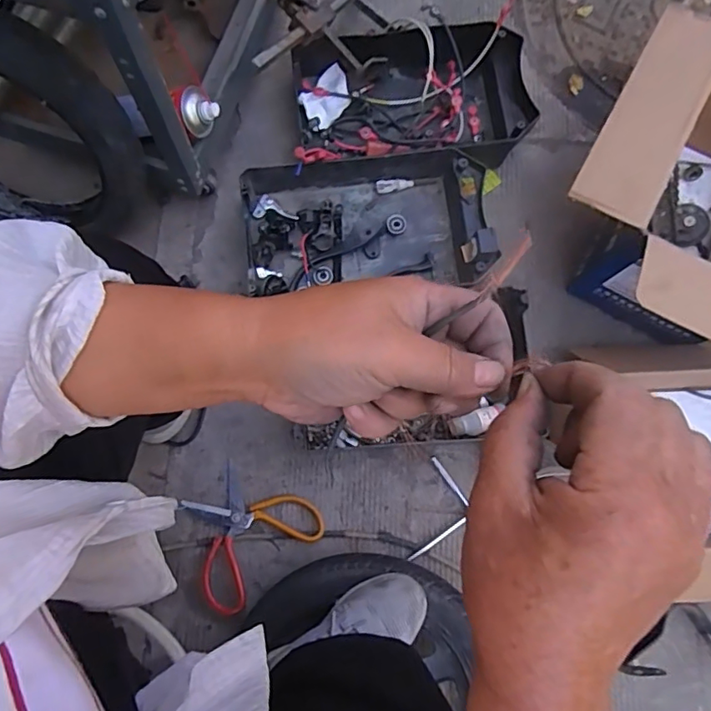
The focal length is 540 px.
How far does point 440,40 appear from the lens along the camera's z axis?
2.914 feet

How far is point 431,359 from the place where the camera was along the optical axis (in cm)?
23.5

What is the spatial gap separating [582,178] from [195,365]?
0.590m

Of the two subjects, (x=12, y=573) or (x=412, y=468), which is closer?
(x=12, y=573)

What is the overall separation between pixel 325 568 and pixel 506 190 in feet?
2.146

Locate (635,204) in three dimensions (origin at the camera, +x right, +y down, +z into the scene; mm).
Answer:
(328, -179, 665)

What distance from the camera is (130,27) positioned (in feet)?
1.615

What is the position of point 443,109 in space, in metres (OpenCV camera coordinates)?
(0.140, -0.402, 0.897)

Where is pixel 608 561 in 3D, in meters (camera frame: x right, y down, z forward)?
(0.081, 0.067, 0.179)

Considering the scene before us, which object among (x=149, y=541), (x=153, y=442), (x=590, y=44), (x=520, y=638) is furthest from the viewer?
(x=590, y=44)

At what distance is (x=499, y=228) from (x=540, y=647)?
2.548 ft

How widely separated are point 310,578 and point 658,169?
0.657 metres

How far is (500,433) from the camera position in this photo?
22.4 cm

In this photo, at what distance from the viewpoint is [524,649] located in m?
0.192

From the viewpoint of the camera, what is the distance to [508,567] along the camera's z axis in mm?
196

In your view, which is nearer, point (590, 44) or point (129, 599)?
point (129, 599)

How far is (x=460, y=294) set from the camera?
25.6 cm

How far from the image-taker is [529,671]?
191mm

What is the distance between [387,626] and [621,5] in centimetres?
111.2

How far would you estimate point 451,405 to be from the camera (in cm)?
25.4

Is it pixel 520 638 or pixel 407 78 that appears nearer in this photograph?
pixel 520 638

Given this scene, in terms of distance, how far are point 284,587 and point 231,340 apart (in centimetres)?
53.9

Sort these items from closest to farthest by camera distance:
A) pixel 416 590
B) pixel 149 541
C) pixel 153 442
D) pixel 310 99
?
pixel 149 541
pixel 416 590
pixel 153 442
pixel 310 99
